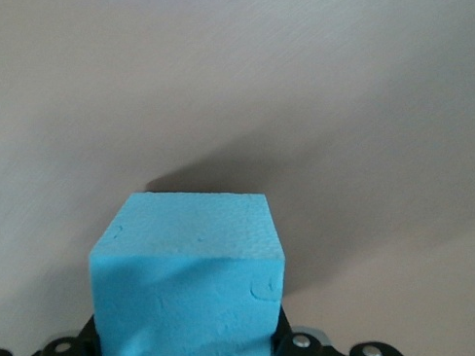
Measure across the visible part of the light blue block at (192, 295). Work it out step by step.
Actual span ~ 5.5 cm
Opposite edges: (92, 295), (281, 295)
Span in pixels = 281 - 92 = 189 px
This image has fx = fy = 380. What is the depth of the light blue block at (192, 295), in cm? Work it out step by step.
Distance = focal length * actual span / span in pixels = 380 * 5.5 / 189 = 11.1 cm
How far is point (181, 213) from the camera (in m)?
0.136
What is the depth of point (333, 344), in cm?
19.2
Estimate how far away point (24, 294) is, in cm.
18.8
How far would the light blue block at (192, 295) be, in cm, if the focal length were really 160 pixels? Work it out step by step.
Distance = focal length * actual span / span in pixels = 160 * 5.5 / 189 = 4.7 cm
